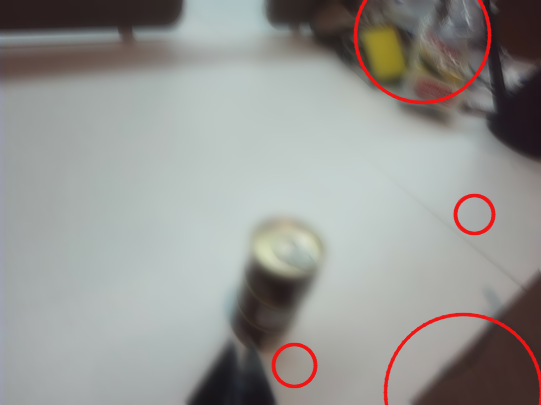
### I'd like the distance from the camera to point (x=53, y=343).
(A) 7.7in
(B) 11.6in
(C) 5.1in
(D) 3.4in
(B) 11.6in

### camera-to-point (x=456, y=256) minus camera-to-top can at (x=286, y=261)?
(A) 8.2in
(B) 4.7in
(A) 8.2in

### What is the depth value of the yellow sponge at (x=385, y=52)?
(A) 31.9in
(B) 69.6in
(A) 31.9in

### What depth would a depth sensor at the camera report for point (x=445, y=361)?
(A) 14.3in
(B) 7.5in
(A) 14.3in

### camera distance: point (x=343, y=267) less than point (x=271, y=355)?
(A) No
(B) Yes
(A) No

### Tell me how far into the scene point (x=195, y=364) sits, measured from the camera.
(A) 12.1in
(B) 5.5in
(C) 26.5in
(A) 12.1in

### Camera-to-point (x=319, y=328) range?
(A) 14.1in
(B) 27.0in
(A) 14.1in

